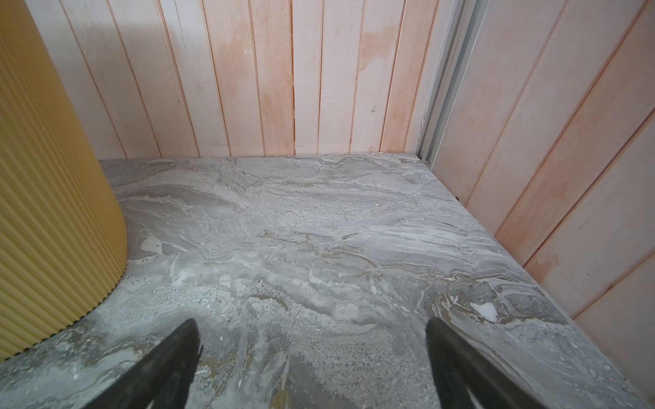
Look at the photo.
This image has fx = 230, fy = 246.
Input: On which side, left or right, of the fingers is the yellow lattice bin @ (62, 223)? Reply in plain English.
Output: Left, I think.
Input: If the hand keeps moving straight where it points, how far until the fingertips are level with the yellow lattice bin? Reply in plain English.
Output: Approx. 85 millimetres.
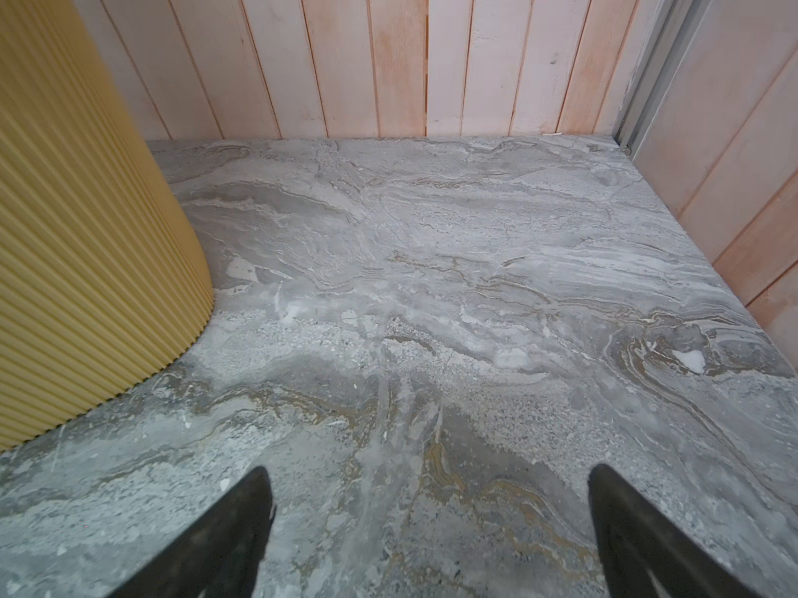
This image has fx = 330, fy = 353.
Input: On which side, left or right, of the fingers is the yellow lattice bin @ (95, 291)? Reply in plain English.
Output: Left, I think.
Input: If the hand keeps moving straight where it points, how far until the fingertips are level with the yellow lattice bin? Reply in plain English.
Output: Approx. 93 millimetres.
